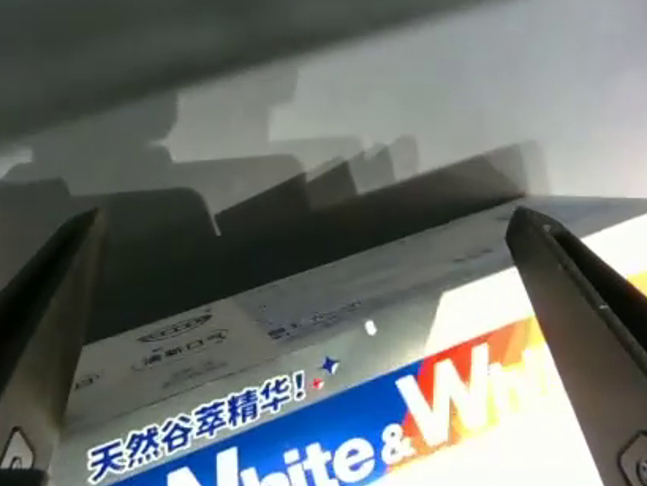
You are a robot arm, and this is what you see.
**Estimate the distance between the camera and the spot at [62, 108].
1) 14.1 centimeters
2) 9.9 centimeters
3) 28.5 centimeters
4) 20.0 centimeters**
1

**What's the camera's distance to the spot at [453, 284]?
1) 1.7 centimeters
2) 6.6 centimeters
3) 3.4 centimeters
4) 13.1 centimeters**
4

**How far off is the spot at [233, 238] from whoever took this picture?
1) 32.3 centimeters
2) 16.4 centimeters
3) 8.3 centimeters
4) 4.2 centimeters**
2

